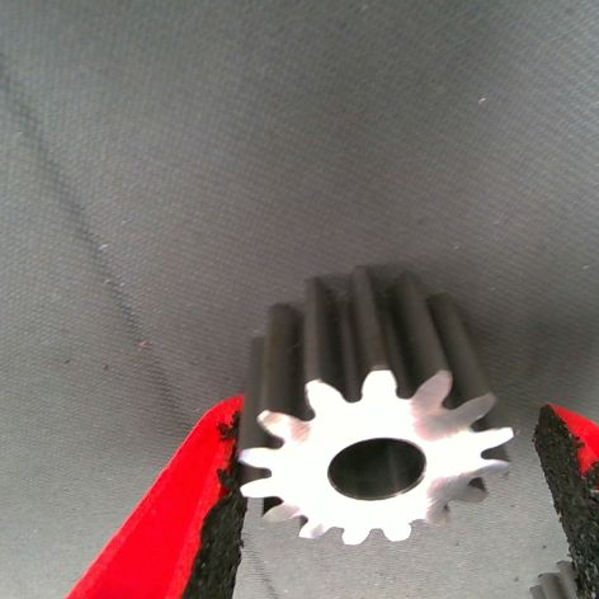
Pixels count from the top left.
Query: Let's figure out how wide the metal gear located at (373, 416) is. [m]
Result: 0.04
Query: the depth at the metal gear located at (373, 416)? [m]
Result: 0.07
